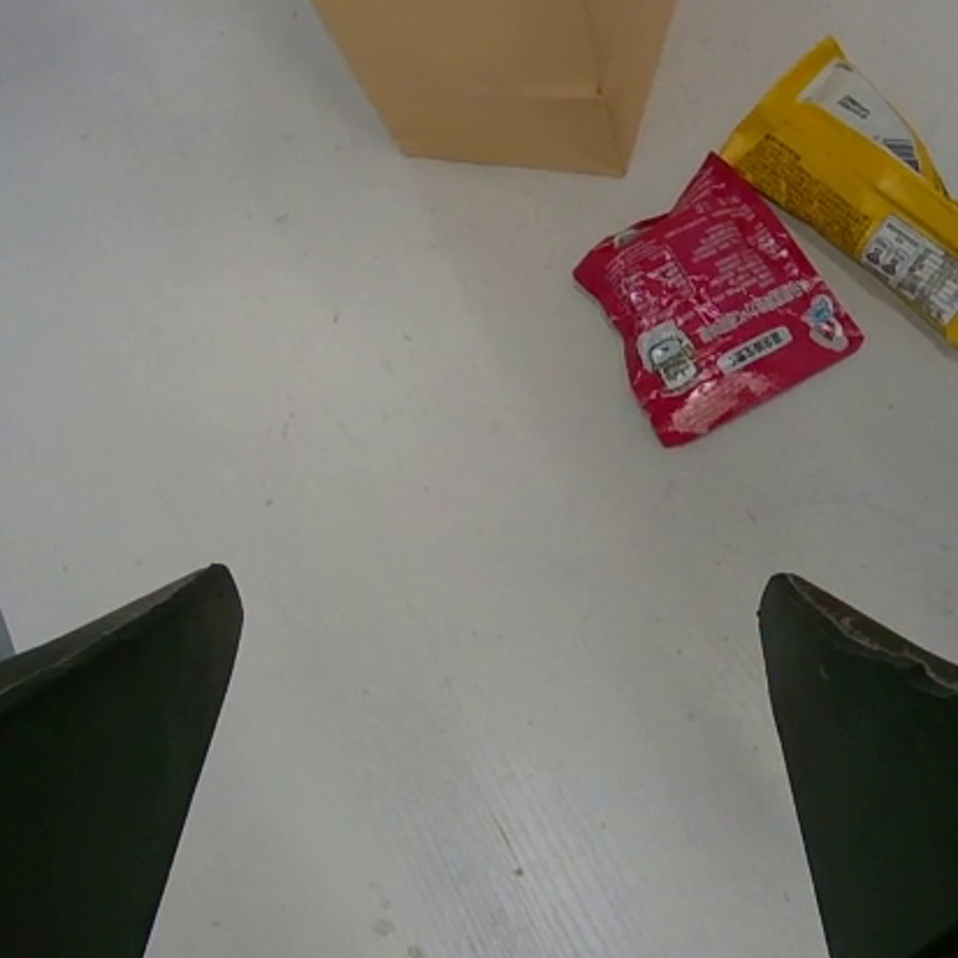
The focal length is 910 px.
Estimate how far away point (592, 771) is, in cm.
33.0
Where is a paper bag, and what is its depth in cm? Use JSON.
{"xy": [502, 40], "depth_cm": 34.4}
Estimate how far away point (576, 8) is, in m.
0.32
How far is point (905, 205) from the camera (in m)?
0.34
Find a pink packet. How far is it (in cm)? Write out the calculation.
Pixel: (724, 311)
Opposite edges: (643, 224), (770, 398)
Size in the image = sqrt((770 - 643)^2 + (398 - 224)^2) = 215 px
Real size ≈ 9.1 cm
Depth = focal length * real size / size in the image = 910 * 9.1 / 215 = 38.5 cm
